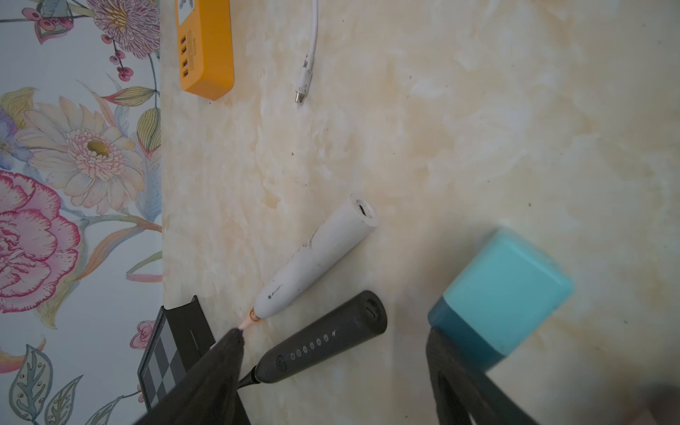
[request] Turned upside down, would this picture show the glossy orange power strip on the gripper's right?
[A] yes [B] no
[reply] [A]
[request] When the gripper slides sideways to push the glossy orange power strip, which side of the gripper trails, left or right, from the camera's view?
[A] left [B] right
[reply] [B]
